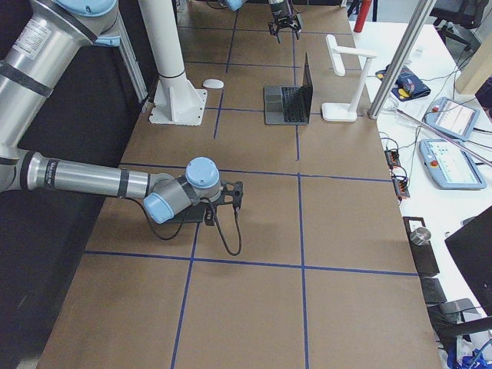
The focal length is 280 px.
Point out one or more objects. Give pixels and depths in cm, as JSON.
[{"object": "grey laptop", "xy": [284, 104], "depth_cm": 149.3}, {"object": "usb hub with cables", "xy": [392, 154], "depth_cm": 138.7}, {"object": "blue printed pouch", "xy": [407, 84], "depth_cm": 172.1}, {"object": "white computer mouse", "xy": [208, 83], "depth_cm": 158.1}, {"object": "red cylinder", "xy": [363, 12], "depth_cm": 200.6}, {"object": "white desk lamp", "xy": [347, 111], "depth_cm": 144.2}]
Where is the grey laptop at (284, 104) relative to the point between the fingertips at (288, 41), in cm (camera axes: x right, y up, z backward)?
0.7, -23.2, -20.3
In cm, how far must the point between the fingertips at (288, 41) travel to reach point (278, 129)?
39.9
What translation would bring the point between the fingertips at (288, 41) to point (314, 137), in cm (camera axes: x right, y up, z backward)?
13.8, -42.4, -8.1
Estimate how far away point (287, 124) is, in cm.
141.2
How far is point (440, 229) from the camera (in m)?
1.205
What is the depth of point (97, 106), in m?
1.207
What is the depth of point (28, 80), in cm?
51.9
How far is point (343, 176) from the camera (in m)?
1.231
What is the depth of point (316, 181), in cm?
122.3
